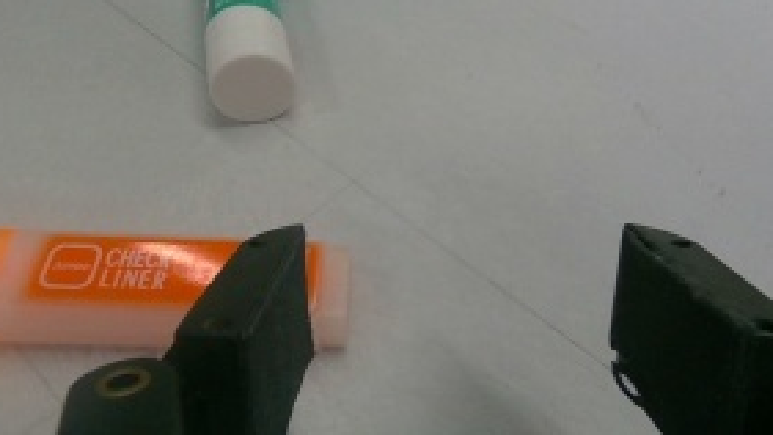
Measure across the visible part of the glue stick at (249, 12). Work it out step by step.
True size ≈ 2.2 cm
Opposite edges: (205, 16), (276, 10)
Apparent size = √((276 - 205)² + (16 - 10)²) = 71 px
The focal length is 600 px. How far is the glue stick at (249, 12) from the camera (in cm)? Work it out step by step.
Distance = focal length · true size / apparent size = 600 · 2.2 / 71 = 18.6 cm
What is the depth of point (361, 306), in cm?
15.1
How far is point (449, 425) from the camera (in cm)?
13.4
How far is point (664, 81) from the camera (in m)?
0.20
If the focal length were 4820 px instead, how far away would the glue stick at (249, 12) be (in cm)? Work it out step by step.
Distance = focal length · true size / apparent size = 4820 · 2.2 / 71 = 149.4 cm
